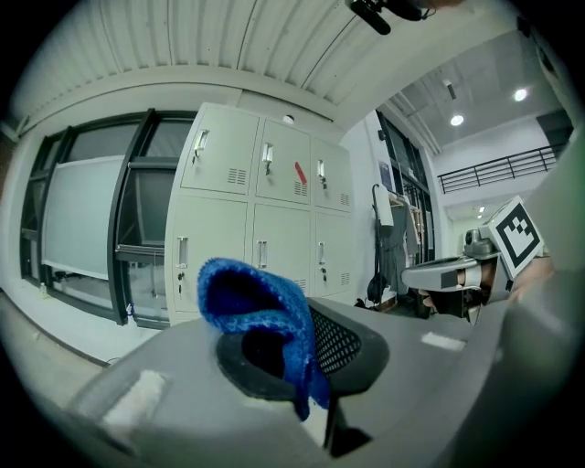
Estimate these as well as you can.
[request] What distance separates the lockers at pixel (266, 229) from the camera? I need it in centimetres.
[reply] ~53.7 centimetres
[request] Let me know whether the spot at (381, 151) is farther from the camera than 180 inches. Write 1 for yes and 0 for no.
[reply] 0
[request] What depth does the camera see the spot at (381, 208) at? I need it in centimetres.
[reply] ~121.0 centimetres
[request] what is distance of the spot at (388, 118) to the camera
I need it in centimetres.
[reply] ~308.0 centimetres
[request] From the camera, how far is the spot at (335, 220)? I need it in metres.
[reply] ~0.707 metres
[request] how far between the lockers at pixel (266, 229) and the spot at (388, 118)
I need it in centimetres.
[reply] ~532.2 centimetres
